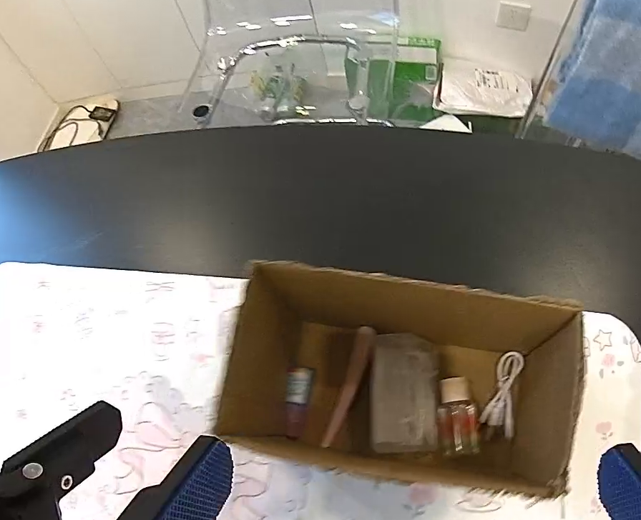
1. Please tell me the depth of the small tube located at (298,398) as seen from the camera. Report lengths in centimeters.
31.2 centimeters, roughly.
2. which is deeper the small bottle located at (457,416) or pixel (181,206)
Probably pixel (181,206).
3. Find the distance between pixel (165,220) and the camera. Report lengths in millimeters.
Its depth is about 452 millimeters.
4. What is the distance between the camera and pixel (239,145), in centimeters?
About 47.0 centimeters from the camera.
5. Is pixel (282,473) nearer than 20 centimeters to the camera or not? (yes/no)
no
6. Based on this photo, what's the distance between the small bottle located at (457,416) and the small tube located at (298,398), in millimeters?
Somewhere around 116 millimeters.
